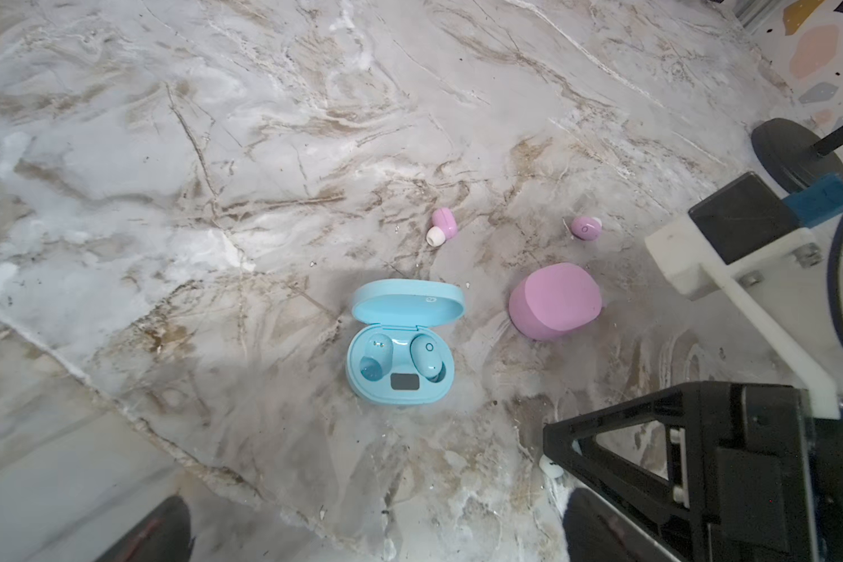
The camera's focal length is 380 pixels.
**Distance from the end of the fingers to the blue charging case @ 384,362, please. In mm, please.**
108

**Distance from the end of the fingers to the blue earbud @ 425,352, please. In mm, please.**
112

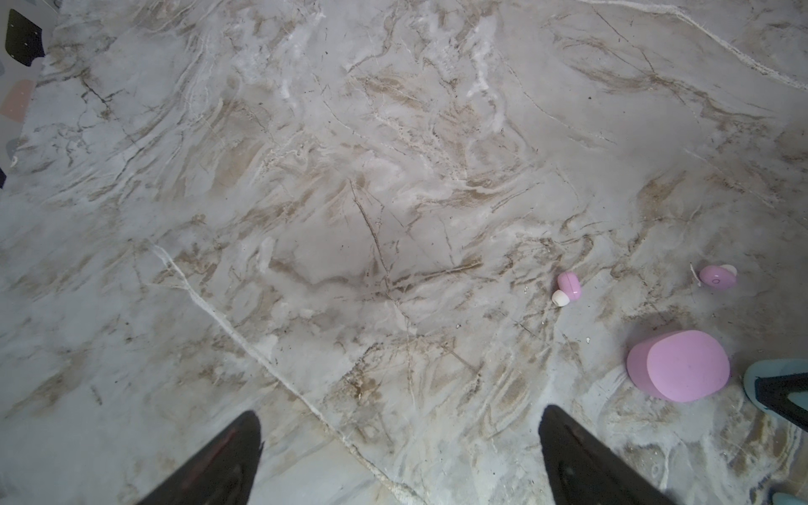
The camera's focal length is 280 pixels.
**Distance from the end of the fingers to the pink case @ 677,365, please. In mm, please.**
220

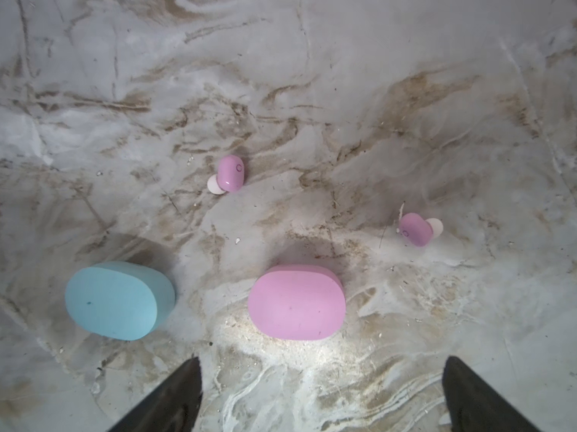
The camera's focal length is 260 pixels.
**Distance from the end of the fingers to the pale blue case @ 121,295, please. In mm, please.**
136

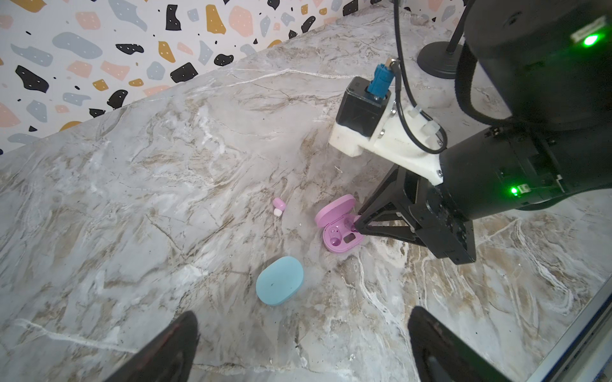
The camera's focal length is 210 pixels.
**Distance from the end of the fingers to the pink case @ 334,218, please. In mm, please.**
195

